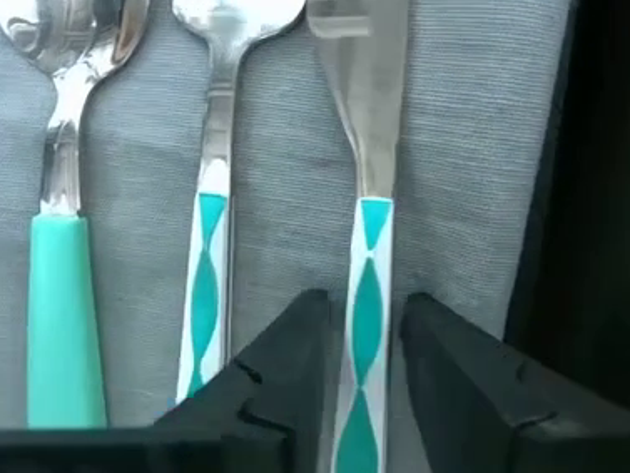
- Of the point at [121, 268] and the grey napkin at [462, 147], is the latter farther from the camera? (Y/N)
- N
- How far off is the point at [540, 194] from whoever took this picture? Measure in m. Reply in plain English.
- From the lens, the point at [540, 194] is about 0.102 metres away.
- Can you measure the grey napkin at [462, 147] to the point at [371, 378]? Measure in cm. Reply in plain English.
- The direct distance between the grey napkin at [462, 147] and the point at [371, 378] works out to 4.5 centimetres.
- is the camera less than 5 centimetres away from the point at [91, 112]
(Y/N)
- N
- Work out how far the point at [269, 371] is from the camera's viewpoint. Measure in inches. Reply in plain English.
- The range from the camera to the point at [269, 371] is 2.8 inches.
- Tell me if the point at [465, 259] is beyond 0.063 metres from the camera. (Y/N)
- Y
